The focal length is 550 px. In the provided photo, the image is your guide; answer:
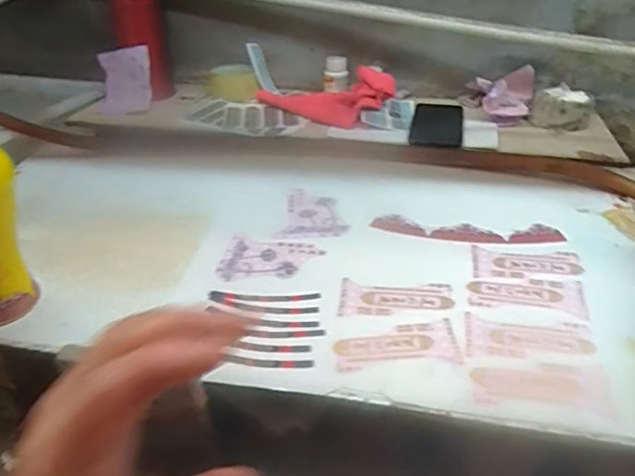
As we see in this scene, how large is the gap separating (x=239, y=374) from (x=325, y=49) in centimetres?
65.8

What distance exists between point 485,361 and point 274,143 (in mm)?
461

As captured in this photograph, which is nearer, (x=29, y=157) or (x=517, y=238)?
(x=517, y=238)

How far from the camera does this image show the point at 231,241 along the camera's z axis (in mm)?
637

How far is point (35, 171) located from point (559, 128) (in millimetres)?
756

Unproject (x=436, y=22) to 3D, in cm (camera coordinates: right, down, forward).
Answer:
(17.9, -32.6, 83.5)

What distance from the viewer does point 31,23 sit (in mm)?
935

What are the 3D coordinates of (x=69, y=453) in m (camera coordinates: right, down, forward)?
(-0.086, 0.075, 0.191)

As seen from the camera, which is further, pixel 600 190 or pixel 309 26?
pixel 309 26

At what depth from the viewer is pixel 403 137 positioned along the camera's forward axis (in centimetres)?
79.3

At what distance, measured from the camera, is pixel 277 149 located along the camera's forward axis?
31.19 inches

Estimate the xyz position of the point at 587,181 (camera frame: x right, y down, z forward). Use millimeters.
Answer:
(337, -71, 690)

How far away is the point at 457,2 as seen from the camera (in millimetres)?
851

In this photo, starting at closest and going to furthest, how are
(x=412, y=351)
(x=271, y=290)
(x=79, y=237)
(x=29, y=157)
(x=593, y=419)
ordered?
(x=593, y=419), (x=412, y=351), (x=271, y=290), (x=79, y=237), (x=29, y=157)

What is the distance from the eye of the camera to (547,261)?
0.58 meters

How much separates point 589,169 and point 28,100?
0.97 m

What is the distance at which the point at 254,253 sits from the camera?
0.61m

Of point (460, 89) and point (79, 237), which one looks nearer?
point (79, 237)

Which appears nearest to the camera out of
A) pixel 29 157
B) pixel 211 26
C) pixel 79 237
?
pixel 79 237

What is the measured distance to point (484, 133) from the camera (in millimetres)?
797

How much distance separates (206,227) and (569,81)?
628 mm

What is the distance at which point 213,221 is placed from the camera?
67.0 cm

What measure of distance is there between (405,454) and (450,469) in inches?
1.73
